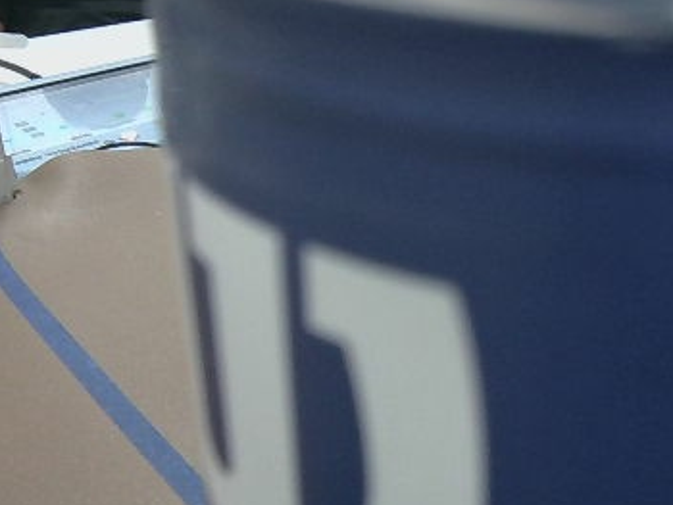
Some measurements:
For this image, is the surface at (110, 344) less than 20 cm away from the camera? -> No
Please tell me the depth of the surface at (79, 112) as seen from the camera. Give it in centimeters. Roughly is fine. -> 86 cm
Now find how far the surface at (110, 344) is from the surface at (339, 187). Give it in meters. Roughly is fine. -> 0.27 m
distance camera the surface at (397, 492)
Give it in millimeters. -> 138 mm
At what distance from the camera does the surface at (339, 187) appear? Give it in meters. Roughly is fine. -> 0.14 m
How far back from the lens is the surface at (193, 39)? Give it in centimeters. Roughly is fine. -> 19 cm
